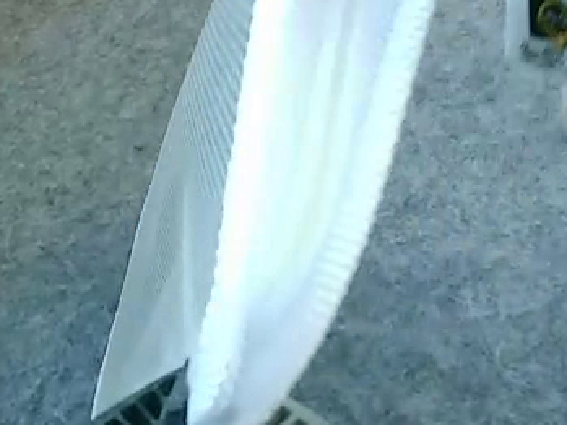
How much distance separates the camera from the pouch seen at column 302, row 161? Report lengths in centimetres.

9.8 centimetres

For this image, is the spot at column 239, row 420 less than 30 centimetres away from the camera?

Yes

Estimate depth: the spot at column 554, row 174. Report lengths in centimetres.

30.1 centimetres

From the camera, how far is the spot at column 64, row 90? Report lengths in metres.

0.354 metres

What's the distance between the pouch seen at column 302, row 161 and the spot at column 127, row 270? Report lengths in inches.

8.2 inches

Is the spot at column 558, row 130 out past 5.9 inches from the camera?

Yes

